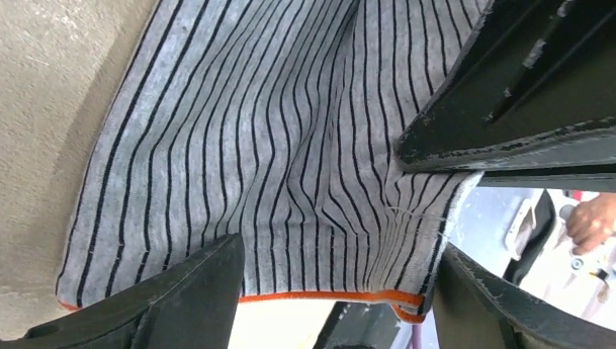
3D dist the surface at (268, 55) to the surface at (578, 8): 10 cm
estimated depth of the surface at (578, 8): 9 cm
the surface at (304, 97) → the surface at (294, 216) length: 5 cm
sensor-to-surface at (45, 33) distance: 11 cm
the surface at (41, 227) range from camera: 13 cm
